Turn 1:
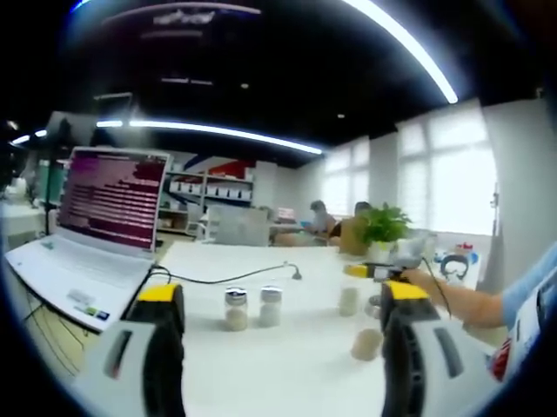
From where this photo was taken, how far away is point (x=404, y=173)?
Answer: The depth is 2.38 m.
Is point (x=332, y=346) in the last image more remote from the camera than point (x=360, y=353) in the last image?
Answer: yes
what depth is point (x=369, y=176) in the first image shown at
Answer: I'd say 3.13 m.
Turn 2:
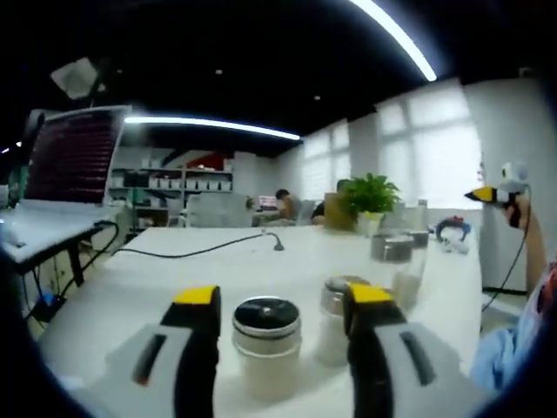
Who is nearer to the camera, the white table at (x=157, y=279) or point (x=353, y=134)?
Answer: The white table at (x=157, y=279), by the look of it.
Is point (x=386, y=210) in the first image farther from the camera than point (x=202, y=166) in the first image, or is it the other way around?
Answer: point (x=202, y=166) in the first image
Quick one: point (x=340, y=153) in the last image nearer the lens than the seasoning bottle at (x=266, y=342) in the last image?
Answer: no
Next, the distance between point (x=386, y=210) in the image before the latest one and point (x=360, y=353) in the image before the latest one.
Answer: I get 0.97 m.
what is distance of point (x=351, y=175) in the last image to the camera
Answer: 3.22 m, roughly.
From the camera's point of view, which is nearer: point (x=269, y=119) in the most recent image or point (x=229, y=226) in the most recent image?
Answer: Point (x=229, y=226) in the most recent image is in front.
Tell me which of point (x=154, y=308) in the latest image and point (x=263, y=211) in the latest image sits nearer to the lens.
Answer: Point (x=154, y=308) in the latest image, it seems.
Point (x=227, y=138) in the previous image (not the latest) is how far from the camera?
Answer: About 4.63 m.
